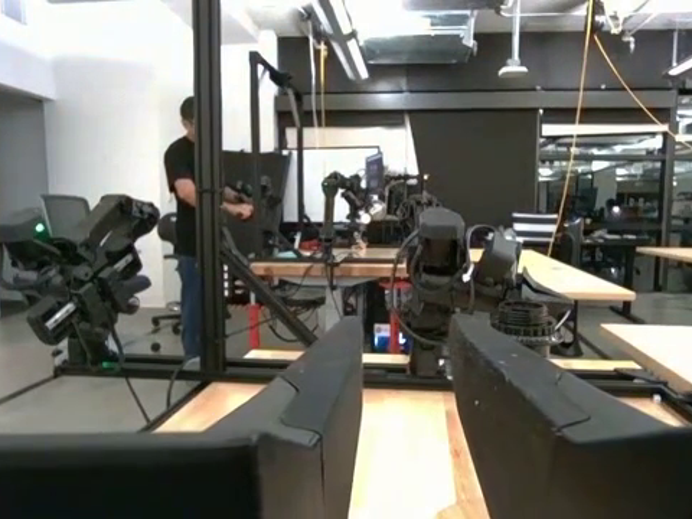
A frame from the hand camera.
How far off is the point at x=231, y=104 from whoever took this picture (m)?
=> 3.56 m
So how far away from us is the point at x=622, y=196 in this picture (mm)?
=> 4400 mm
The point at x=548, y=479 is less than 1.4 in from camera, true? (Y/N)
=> N
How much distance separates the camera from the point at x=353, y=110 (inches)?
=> 180 in
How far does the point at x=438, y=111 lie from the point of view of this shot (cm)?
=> 445 cm
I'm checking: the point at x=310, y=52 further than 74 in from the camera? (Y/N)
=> Y
